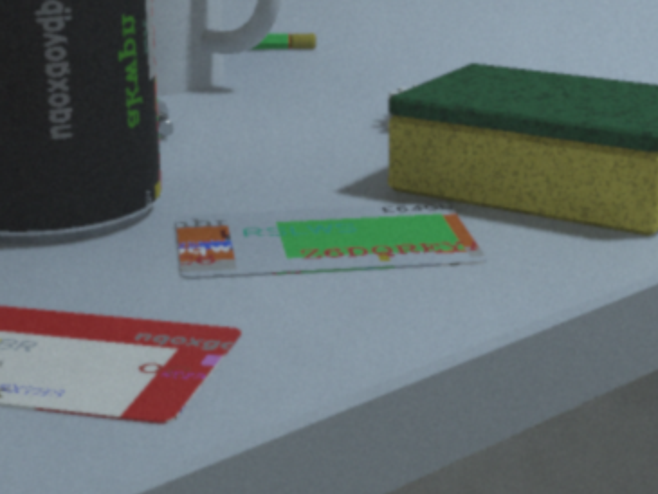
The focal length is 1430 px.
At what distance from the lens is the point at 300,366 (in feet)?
1.112

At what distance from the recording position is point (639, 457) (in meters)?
1.305

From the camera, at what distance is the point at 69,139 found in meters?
0.411

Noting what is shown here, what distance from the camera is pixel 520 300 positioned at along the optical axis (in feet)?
1.240

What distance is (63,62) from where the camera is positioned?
0.404 meters

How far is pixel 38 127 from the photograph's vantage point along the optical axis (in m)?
0.407

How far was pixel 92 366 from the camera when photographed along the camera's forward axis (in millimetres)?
337

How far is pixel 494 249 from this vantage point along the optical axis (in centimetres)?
41.5

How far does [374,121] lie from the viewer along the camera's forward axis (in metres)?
0.553
